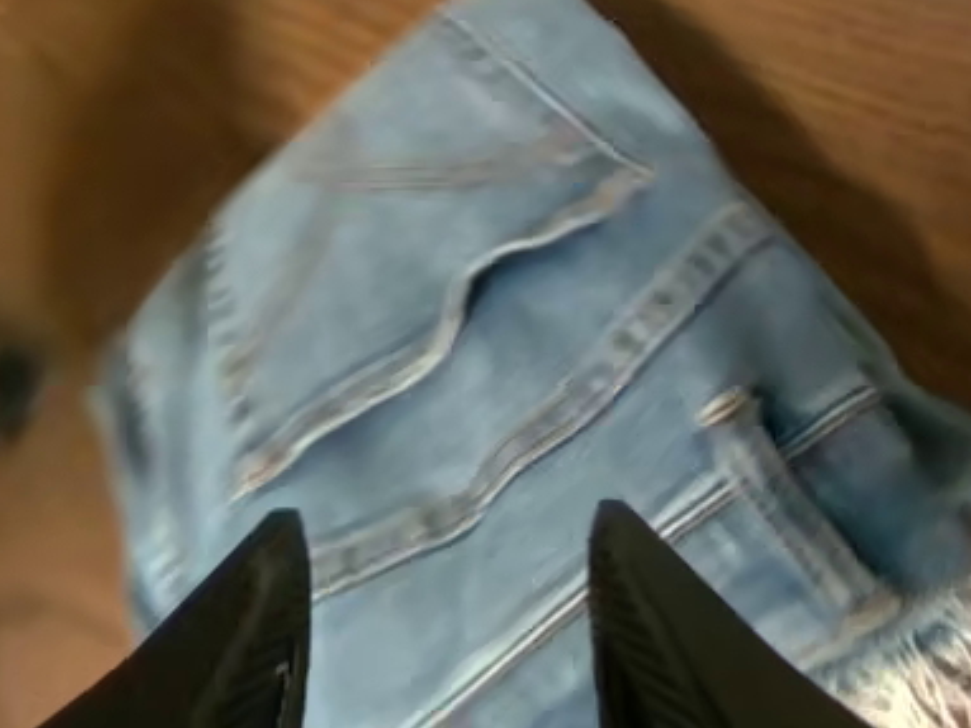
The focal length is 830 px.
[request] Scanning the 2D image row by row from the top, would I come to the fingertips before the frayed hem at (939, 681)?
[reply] Yes.
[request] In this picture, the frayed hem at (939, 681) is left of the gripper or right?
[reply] The frayed hem at (939, 681)? right.
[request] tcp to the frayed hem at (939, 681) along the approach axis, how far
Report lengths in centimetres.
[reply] 7.3 cm ahead.
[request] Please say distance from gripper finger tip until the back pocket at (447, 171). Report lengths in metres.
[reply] 0.163 m away.
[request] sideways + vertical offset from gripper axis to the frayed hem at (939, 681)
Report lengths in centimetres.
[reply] You'd move 12.4 cm right and 10.8 cm down.
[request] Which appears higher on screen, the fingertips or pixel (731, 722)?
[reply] The fingertips are higher in the frame.
